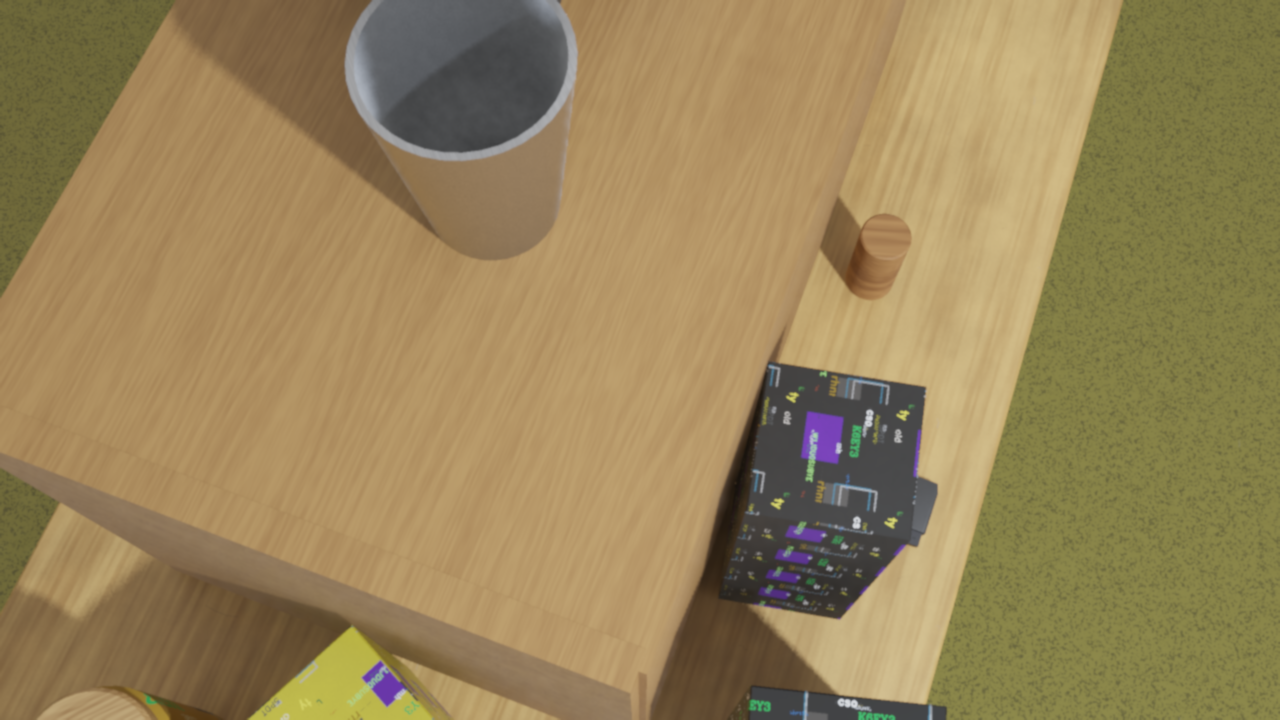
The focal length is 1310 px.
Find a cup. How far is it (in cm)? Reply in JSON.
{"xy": [470, 105], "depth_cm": 52.9}
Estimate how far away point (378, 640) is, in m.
0.709
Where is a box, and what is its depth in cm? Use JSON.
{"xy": [822, 489], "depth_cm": 58.3}
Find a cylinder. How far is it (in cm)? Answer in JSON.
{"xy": [878, 256], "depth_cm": 79.3}
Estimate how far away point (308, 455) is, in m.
0.510
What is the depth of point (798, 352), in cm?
84.1
